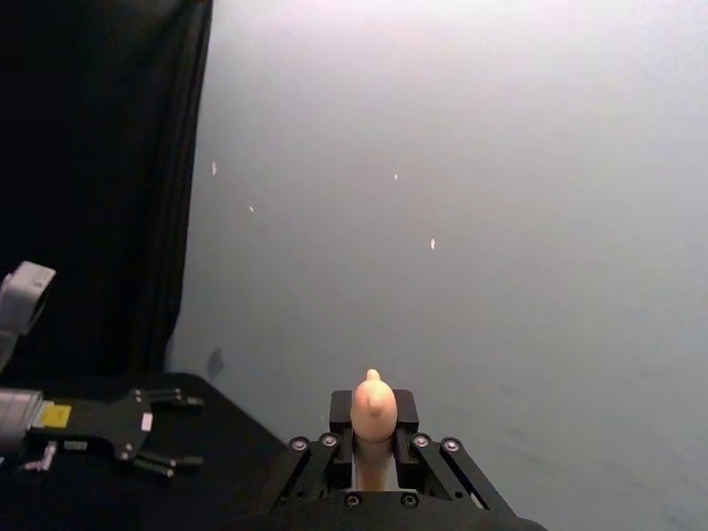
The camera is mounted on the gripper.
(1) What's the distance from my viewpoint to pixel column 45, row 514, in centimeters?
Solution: 46.7cm.
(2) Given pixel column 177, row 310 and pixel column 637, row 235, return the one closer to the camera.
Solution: Pixel column 637, row 235.
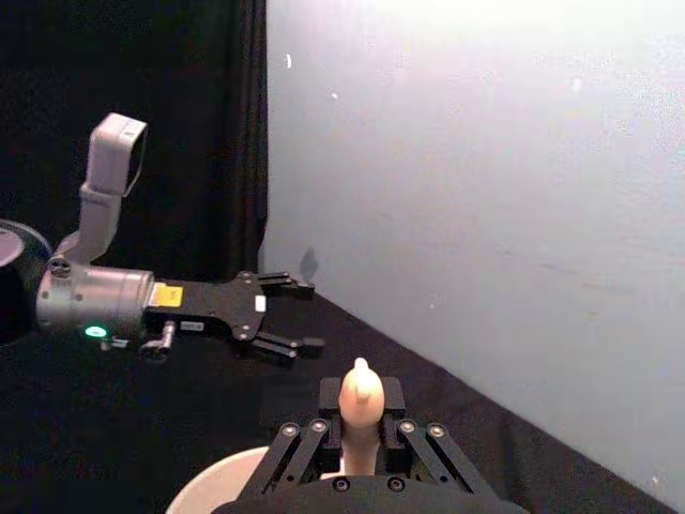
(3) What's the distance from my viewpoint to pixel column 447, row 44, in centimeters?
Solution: 53.4cm.
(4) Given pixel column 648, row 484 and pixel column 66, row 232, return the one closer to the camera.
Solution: Pixel column 648, row 484.
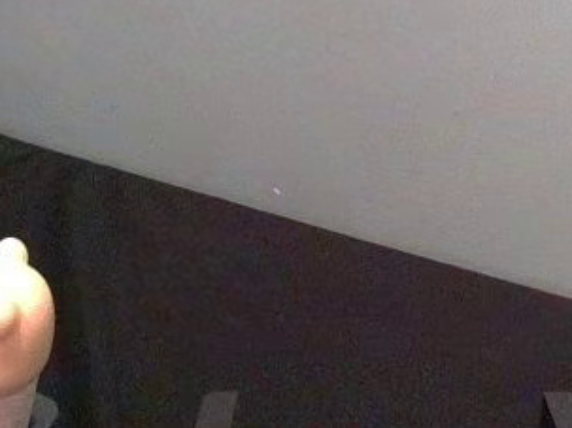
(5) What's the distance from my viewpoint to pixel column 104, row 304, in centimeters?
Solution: 37.3cm.
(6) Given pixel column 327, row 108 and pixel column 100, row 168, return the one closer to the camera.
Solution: Pixel column 327, row 108.
